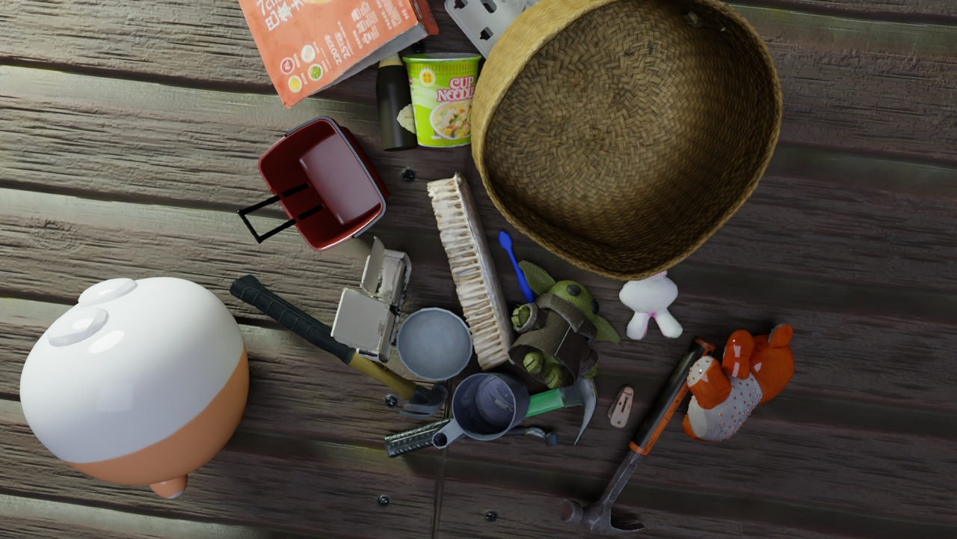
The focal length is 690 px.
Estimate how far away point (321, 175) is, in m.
0.78
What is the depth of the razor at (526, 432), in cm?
99.9
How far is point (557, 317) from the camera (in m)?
0.85
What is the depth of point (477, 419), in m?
0.96
